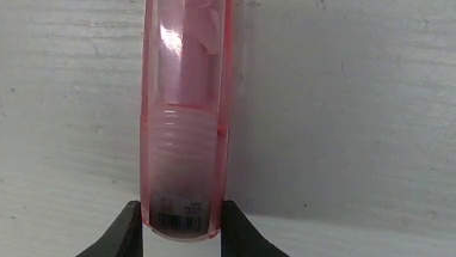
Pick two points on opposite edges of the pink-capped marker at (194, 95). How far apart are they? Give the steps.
True span ≈ 2.3 cm
Edges: (143, 94), (231, 97)
Span in the image = sqrt((231 - 143)^2 + (97 - 94)^2) = 88 px
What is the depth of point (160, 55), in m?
0.112
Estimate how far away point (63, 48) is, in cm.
13.3
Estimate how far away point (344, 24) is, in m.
0.113
